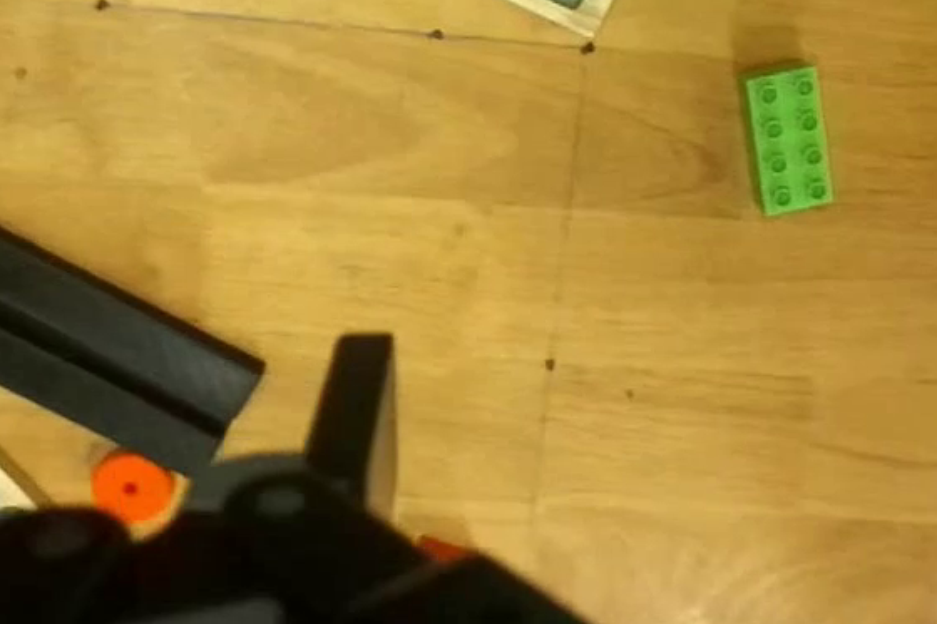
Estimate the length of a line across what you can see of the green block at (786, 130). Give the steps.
True size ≈ 6.4 cm
Edge pixels: (778, 70), (797, 209)
Size in the image = sqrt((797 - 778)^2 + (209 - 70)^2) = 140 px
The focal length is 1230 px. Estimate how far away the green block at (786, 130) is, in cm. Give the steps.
Distance = focal length * true size / size in the image = 1230 * 6.4 / 140 = 56.2 cm
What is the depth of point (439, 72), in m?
0.546
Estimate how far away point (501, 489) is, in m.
0.608
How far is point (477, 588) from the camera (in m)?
0.095
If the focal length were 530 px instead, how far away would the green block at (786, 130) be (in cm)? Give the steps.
Distance = focal length * true size / size in the image = 530 * 6.4 / 140 = 24.2 cm
